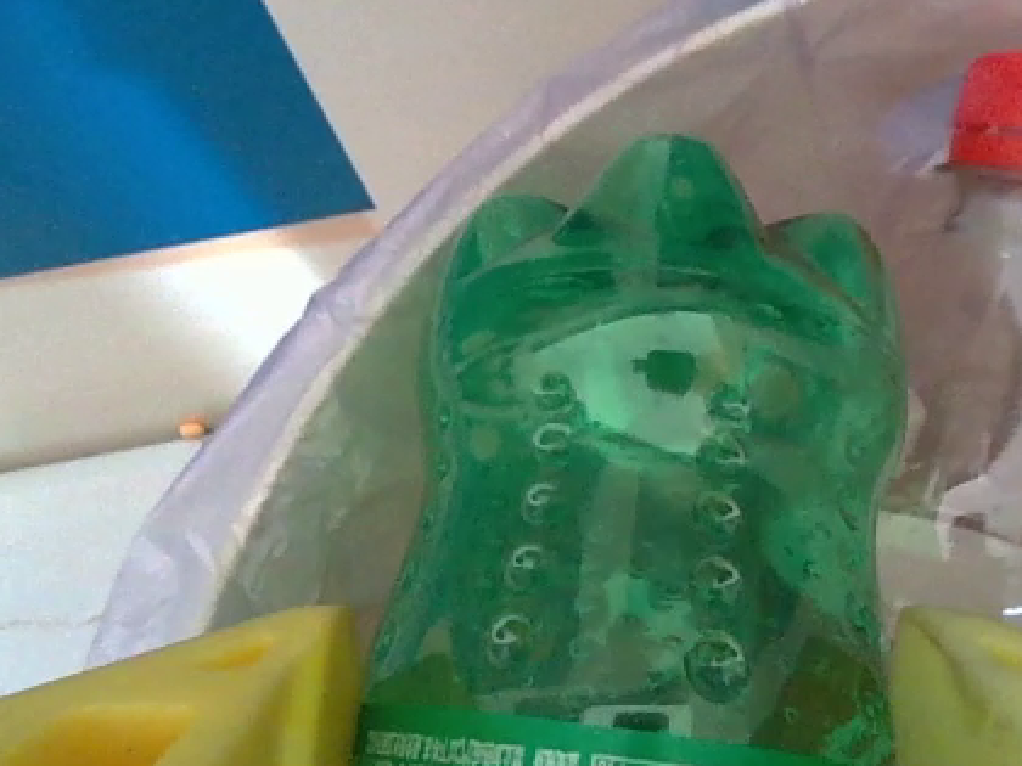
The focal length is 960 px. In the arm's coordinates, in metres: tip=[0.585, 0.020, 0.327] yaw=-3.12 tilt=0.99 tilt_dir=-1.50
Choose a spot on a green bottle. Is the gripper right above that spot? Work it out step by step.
Green bottle: at (655, 438)
Spot straight below the gripper: (626, 657)
Gap right in the image ≈ 0.004 m
Gap up in the image ≈ 0.019 m
Image right, in the arm's axes = (cos(yaw), sin(yaw)) = (cos(-3.12), sin(-3.12)) = (-1.000, -0.022)
Image up, in the arm's axes = (-sin(yaw), cos(yaw)) = (0.022, -1.000)
Move = gap right · image right + gap up · image up = 0.004 · (-1.000, -0.022) + 0.019 · (0.022, -1.000) = (-0.004, -0.019) m
New position = tip + move = (0.585, 0.020) + (-0.004, -0.019) = (0.581, 0.001) m
Distance to move = √((-0.004)² + (-0.019)²) = 0.019 m
Lined up (within 0.02 m)? 0.019 < 0.02, so yes
